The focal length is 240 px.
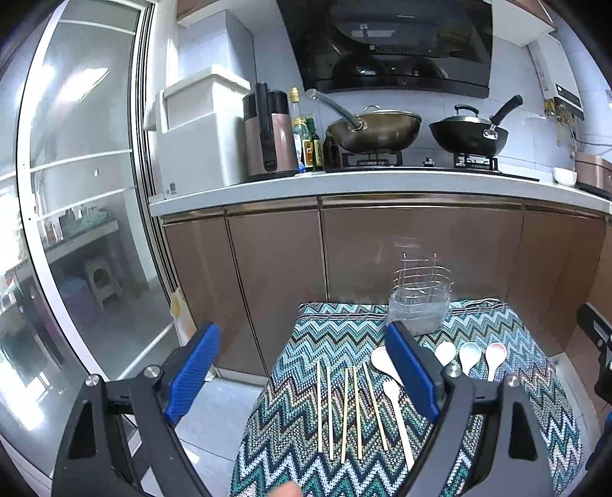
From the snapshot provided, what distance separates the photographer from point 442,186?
0.450m

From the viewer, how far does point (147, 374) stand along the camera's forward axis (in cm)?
6.6

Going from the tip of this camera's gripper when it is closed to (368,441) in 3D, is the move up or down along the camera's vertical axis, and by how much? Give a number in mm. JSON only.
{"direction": "down", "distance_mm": 243}

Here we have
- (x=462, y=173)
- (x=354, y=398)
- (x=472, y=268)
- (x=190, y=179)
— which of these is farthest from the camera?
(x=190, y=179)

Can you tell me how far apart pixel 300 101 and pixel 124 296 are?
3.824 ft

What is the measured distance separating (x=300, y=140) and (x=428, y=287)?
2.150 ft

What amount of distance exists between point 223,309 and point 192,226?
0.967 feet

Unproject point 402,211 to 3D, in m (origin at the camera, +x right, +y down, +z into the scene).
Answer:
(0.231, -0.106, 0.504)

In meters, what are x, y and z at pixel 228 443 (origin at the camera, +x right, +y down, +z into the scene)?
(-0.278, 0.698, 0.641)

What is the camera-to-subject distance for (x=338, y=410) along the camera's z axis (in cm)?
32.8

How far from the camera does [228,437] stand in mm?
666

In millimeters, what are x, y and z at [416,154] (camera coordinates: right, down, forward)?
(527, -480, 927)

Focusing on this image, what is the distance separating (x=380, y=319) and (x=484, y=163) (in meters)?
0.672

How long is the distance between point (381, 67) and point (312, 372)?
1117 millimetres

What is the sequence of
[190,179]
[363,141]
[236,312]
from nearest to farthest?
[190,179], [363,141], [236,312]

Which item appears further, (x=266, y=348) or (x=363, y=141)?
(x=266, y=348)

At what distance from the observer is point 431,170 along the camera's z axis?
1.613ft

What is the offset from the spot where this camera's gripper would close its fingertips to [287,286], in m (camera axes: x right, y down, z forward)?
(-0.043, 0.047, 0.526)

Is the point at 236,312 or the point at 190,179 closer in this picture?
the point at 190,179

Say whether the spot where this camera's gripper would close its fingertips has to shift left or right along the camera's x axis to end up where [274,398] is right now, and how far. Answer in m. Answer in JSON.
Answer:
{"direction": "left", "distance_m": 0.049}

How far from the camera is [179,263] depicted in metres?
0.720

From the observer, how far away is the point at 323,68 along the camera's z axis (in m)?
0.759

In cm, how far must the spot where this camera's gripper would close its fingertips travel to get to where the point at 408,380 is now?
6.8

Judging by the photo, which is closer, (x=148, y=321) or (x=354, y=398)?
(x=354, y=398)

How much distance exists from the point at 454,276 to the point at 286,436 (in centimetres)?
54.5

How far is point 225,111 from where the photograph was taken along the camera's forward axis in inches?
21.13

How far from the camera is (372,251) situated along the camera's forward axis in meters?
0.561
